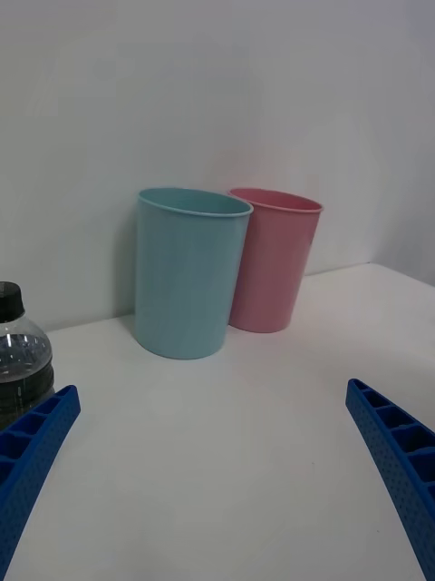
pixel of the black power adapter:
Not in frame.
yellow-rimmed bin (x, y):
Can't see any yellow-rimmed bin.
light blue bin pixel:
(x=188, y=270)
distance from camera to the surface at (x=134, y=108):
490mm.
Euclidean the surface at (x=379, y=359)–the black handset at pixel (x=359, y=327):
Not in view.
